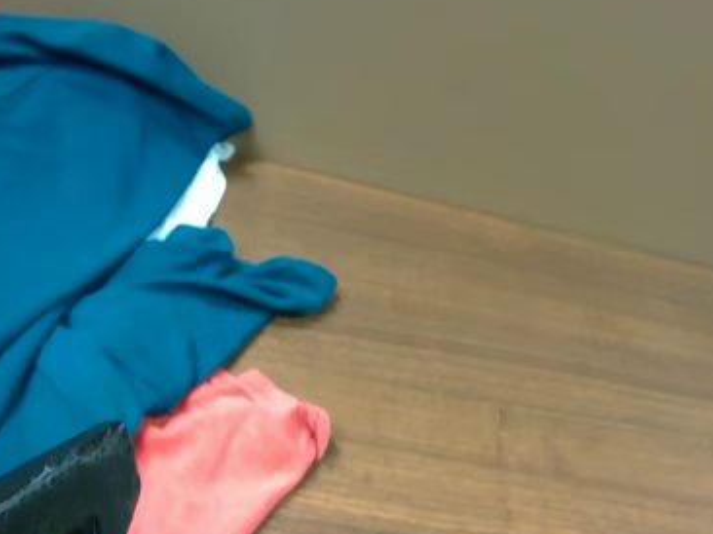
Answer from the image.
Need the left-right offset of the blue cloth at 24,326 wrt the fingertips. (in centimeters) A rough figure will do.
Should be 20 cm to the left.
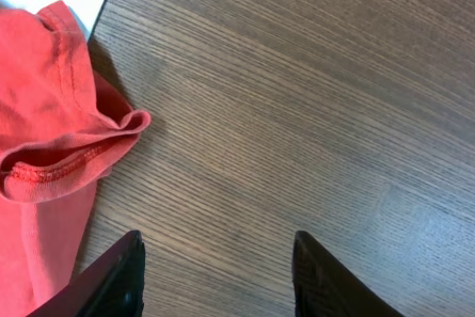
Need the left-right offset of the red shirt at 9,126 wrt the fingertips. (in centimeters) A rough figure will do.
Should be 11 cm to the left.
